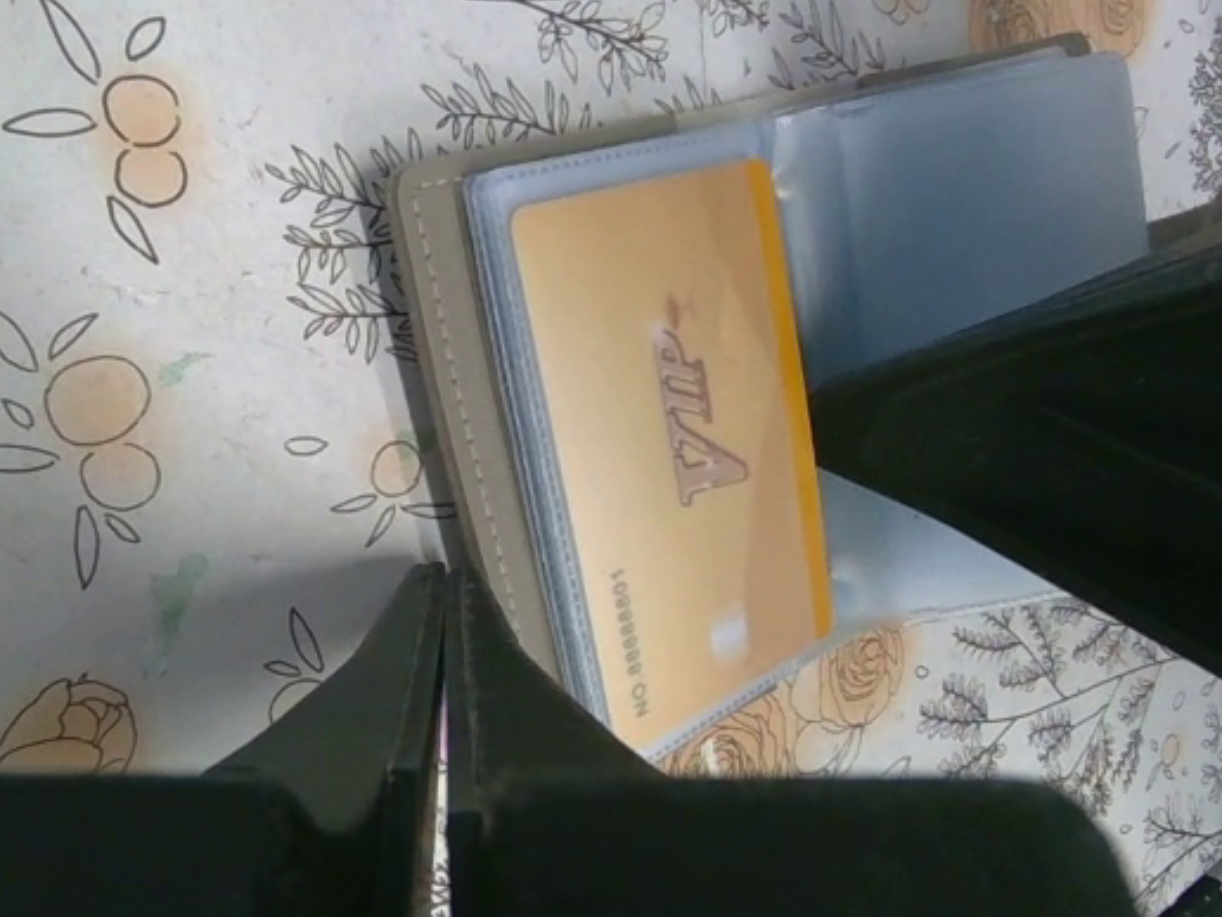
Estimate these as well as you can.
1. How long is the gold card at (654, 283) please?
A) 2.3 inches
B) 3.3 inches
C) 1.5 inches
B)
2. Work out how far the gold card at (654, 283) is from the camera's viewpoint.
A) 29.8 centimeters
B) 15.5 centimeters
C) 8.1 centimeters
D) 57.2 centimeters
B)
